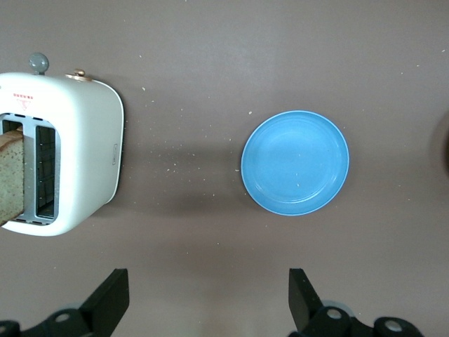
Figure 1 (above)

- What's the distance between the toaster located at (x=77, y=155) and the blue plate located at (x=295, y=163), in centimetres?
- roughly 36.5 centimeters
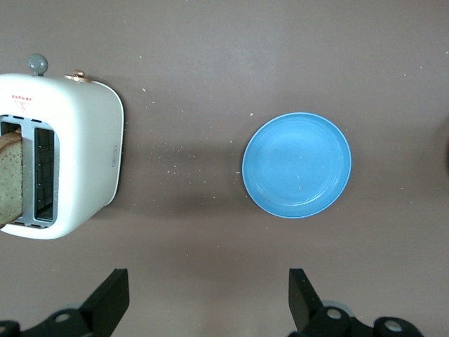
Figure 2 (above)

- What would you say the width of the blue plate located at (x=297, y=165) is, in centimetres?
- roughly 20.1 centimeters
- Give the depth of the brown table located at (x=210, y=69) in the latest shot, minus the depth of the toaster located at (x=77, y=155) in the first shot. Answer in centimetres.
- 11.4 centimeters
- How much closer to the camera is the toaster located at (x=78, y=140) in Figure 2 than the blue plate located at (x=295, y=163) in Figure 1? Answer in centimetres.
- 16.7 centimeters
